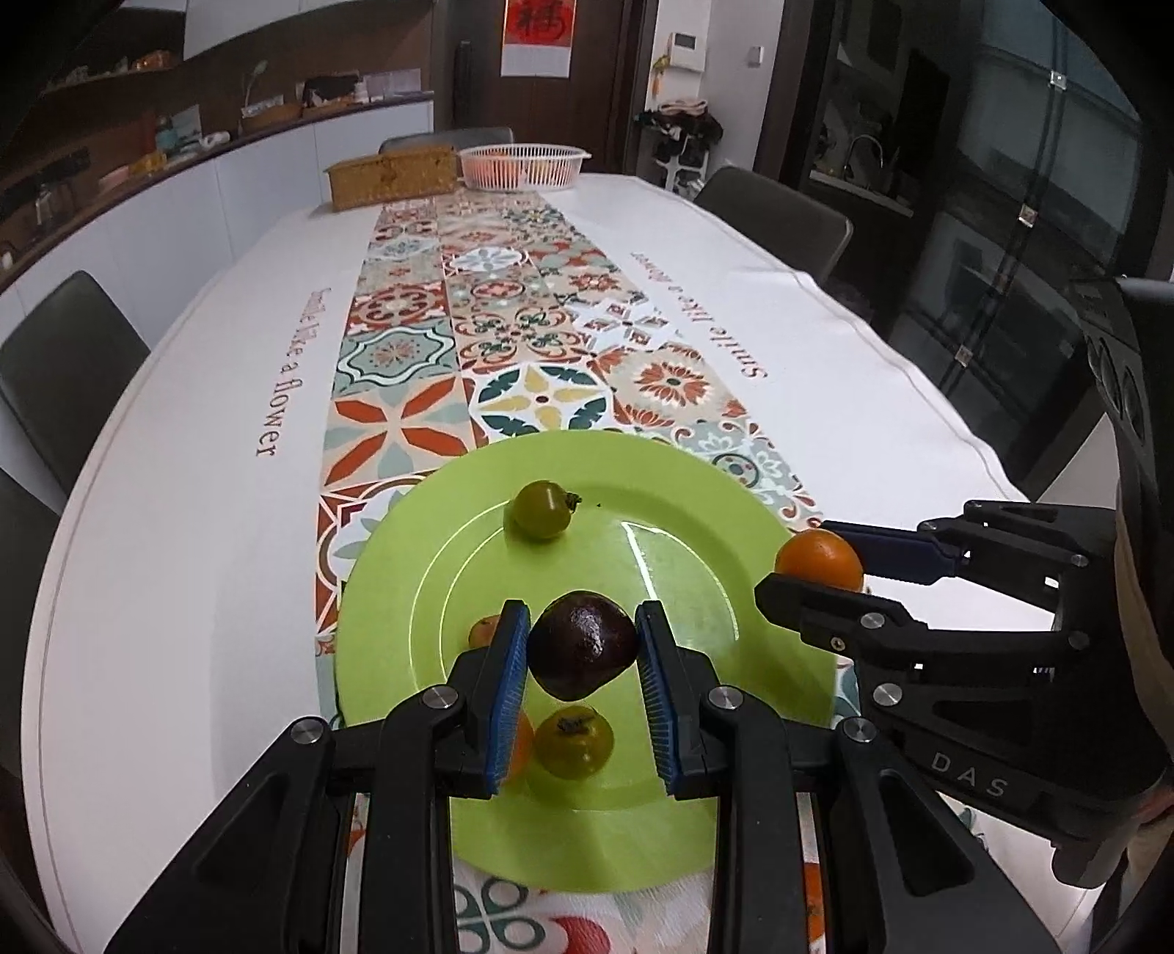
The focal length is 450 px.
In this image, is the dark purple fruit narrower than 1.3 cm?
nope
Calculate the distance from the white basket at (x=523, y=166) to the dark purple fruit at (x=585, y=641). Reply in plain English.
They're about 89.4 cm apart.
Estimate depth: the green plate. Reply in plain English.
22.8 cm from the camera.
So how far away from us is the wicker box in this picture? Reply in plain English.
It's roughly 64.9 cm from the lens.
